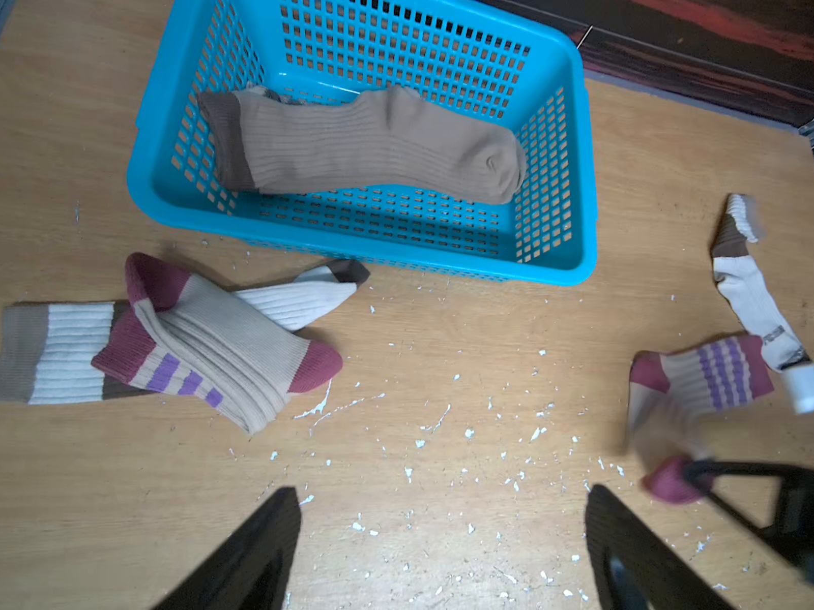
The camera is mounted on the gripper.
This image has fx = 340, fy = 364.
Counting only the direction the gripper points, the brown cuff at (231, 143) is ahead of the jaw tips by 10 inches.
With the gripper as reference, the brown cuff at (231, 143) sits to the left.
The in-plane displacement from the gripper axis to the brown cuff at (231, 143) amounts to 6 inches left and 3 inches up.
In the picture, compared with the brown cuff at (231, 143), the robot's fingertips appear lower.
